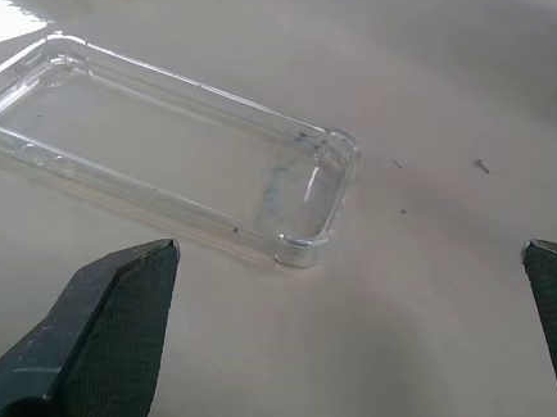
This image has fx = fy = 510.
Q: Give me the range from the camera to the surface at (222, 109).
A: 17.9 centimeters.
Q: Compared with the surface at (415, 227), is the surface at (95, 298) closer to the camera? Answer yes or no.
A: Yes.
Q: Measured from the camera, is the surface at (367, 299) farther than the surface at (403, 158)? Answer yes or no.
A: No.
Q: What is the depth value of the surface at (340, 209)?
A: 15.6 centimeters.
Q: is the surface at (392, 184) closer than 30 centimeters to the camera
Answer yes or no.
A: Yes.
